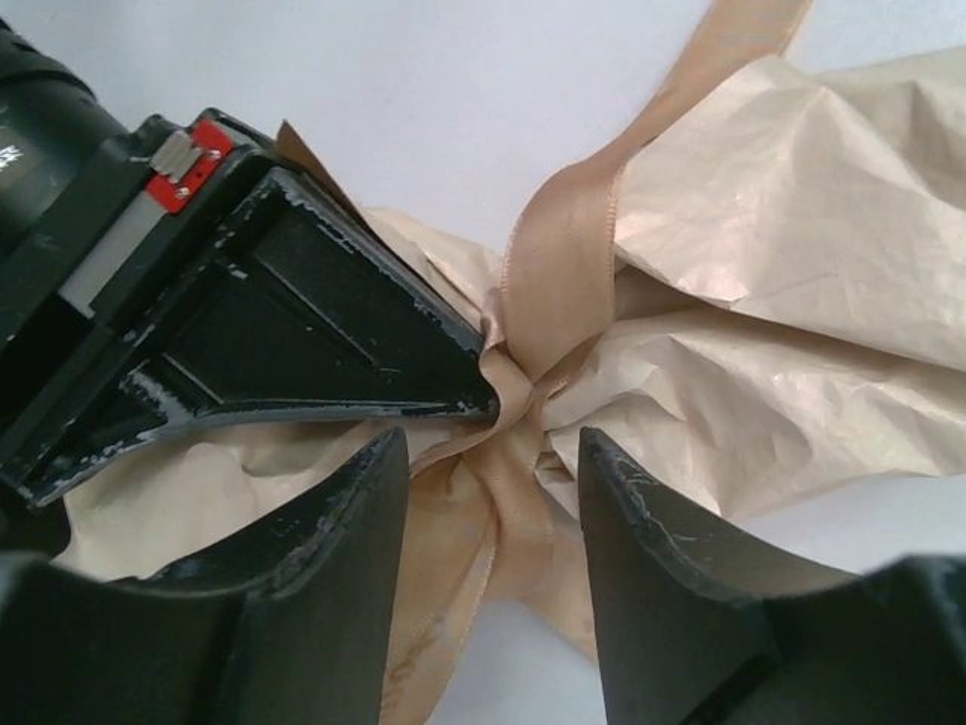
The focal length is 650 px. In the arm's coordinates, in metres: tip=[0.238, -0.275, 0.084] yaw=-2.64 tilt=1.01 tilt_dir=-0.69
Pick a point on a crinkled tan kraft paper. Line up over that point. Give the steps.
Crinkled tan kraft paper: pixel (874, 325)
Going straight down, the gripper lands at: (552, 432)
Error right in the image ≈ 0.077 m
Error up in the image ≈ 0.025 m
Image right, in the arm's axes = (cos(yaw), sin(yaw)) = (cos(-2.64), sin(-2.64)) = (-0.877, -0.481)
Image up, in the arm's axes = (-sin(yaw), cos(yaw)) = (0.481, -0.877)
Move = error right × image right + error up × image up = 0.077 × (-0.877, -0.481) + 0.025 × (0.481, -0.877) = (-0.056, -0.059) m
Goal = tip + move = (0.238, -0.275) + (-0.056, -0.059) = (0.182, -0.334) m
Distance to move = √((-0.056)² + (-0.059)²) = 0.081 m
Lined up to begin with (within 0.02 m)? 0.081 ≥ 0.02, so no
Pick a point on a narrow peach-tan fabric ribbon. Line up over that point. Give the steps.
Narrow peach-tan fabric ribbon: pixel (474, 475)
Going straight down, the gripper lands at: (552, 432)
Error right in the image ≈ -0.024 m
Error up in the image ≈ -0.013 m
Image right, in the arm's axes = (cos(yaw), sin(yaw)) = (cos(-2.64), sin(-2.64)) = (-0.877, -0.481)
Image up, in the arm's axes = (-sin(yaw), cos(yaw)) = (0.481, -0.877)
Move = error right × image right + error up × image up = -0.024 × (-0.877, -0.481) + (-0.013) × (0.481, -0.877) = (0.015, 0.023) m
Goal = tip + move = (0.238, -0.275) + (0.015, 0.023) = (0.253, -0.252) m
Distance to move = √(0.015² + 0.023²) = 0.027 m
Lined up to begin with (within 0.02 m)? 0.027 ≥ 0.02, so no
